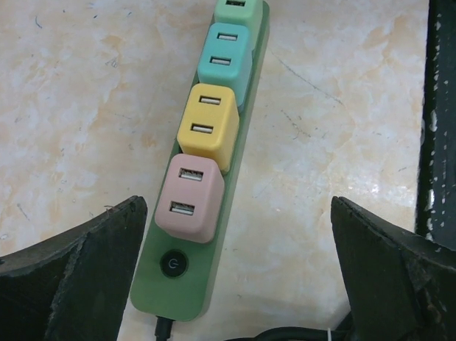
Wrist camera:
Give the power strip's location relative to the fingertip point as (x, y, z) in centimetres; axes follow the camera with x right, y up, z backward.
(-3.6, -4.0, -4.5)

